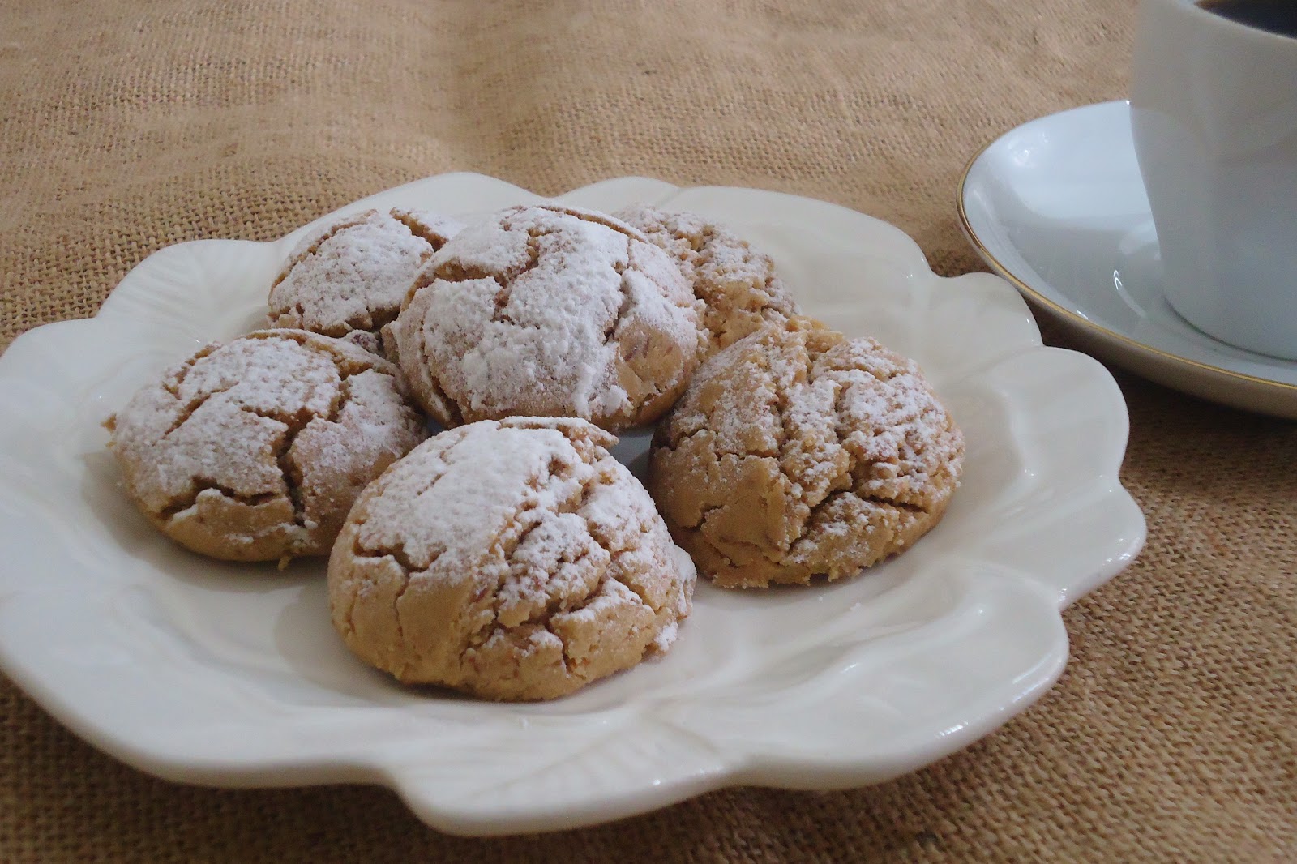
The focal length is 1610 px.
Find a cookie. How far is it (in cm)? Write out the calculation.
Pixel: (507, 563)
Edges: (328, 571), (687, 558)
Size in the image = √((687 - 328)² + (571 - 558)²) = 359 px
Actual size ≈ 5.8 cm
Depth = focal length · actual size / size in the image = 1610 · 5.8 / 359 = 26.0 cm
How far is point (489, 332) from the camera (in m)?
0.291
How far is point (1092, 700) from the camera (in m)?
0.275
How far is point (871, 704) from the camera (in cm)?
23.6
